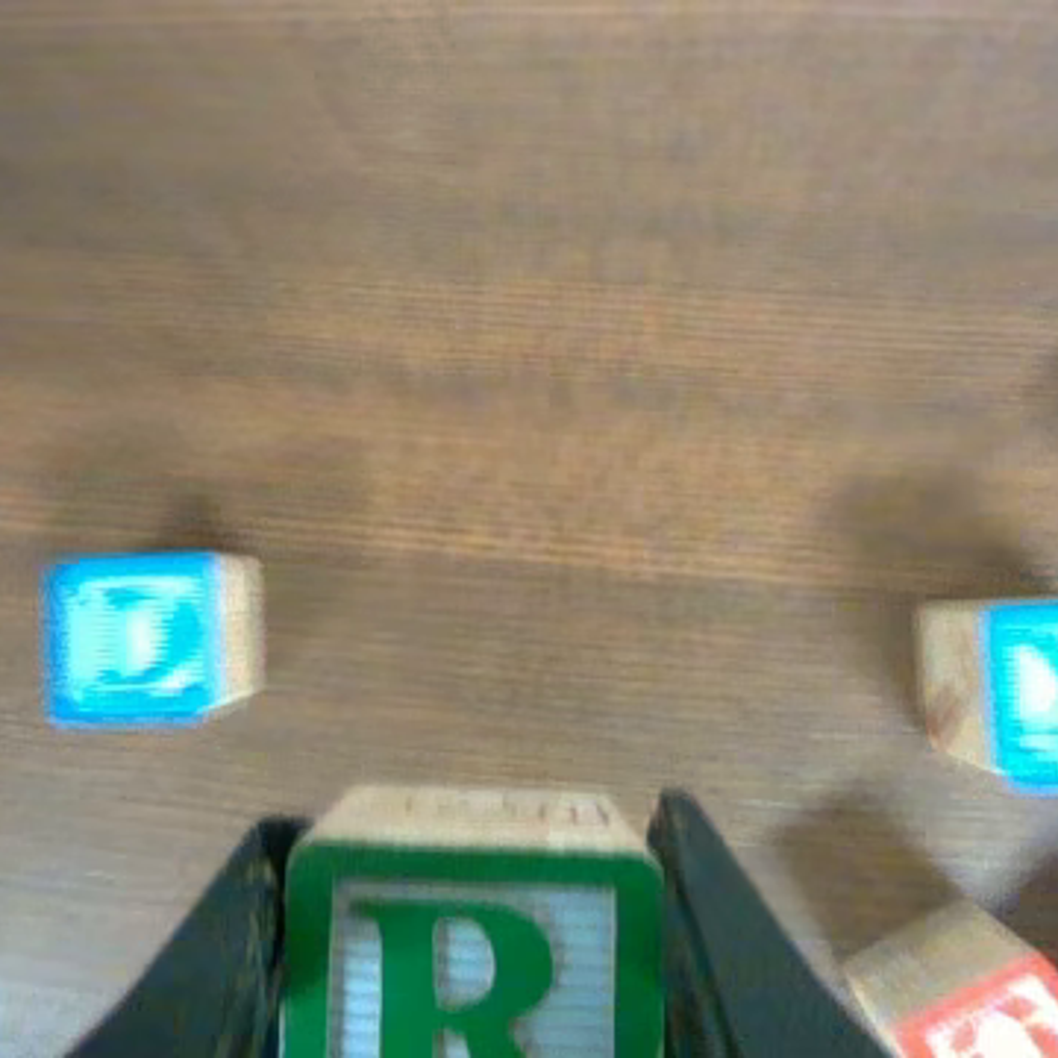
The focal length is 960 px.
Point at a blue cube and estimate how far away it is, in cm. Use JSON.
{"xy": [151, 615], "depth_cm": 17.7}
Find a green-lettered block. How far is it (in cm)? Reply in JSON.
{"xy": [471, 894], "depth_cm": 7.3}
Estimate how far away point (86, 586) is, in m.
0.178
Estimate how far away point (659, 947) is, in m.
0.071
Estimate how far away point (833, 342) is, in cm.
19.9
